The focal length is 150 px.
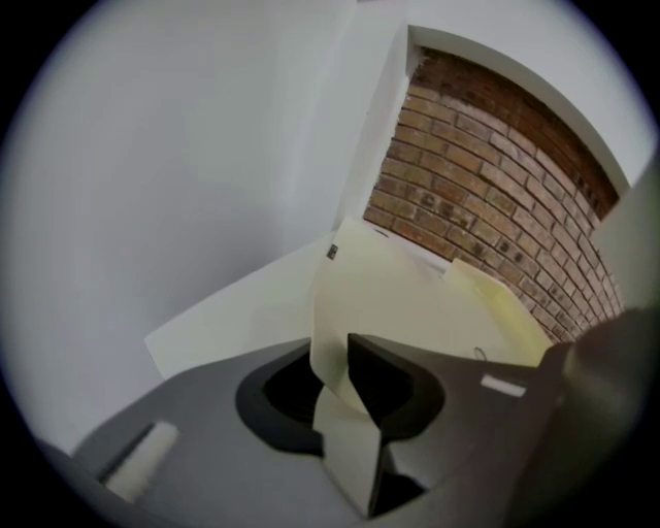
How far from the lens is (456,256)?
46.2 cm

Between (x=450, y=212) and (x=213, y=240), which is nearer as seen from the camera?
(x=213, y=240)

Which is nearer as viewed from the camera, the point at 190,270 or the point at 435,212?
the point at 190,270

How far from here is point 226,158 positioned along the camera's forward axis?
20.7cm

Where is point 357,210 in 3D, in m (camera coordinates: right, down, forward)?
(0.087, -0.173, 0.504)

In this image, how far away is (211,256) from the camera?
0.288 metres

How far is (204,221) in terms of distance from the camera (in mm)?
235

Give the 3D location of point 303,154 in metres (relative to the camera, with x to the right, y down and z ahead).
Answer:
(-0.072, -0.279, 0.349)

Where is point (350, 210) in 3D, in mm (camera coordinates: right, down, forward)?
(57, -158, 461)

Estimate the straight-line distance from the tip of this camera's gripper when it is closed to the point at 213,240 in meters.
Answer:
0.315

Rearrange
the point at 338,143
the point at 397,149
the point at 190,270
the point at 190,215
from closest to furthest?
the point at 190,215 → the point at 190,270 → the point at 338,143 → the point at 397,149

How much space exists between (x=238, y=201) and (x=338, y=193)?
0.775 ft

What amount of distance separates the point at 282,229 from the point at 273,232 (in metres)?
0.030

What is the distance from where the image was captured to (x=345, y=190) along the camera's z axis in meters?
0.379

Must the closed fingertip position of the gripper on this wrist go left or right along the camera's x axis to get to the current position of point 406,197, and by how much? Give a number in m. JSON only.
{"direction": "right", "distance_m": 0.247}

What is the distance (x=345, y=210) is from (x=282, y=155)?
22.6cm

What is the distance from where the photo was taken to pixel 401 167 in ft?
1.446

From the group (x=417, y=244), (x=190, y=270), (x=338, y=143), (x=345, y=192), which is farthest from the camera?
(x=417, y=244)

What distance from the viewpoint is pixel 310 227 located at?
0.445 metres

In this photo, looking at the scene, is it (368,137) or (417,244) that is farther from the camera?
(417,244)

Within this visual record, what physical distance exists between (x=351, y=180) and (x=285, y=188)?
0.172 m

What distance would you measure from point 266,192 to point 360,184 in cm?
26.6

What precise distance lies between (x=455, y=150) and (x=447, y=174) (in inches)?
3.46

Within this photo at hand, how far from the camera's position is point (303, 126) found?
297mm

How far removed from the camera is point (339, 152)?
1.076ft

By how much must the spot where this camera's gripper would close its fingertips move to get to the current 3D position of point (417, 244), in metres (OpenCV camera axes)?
(0.301, -0.115, 0.406)
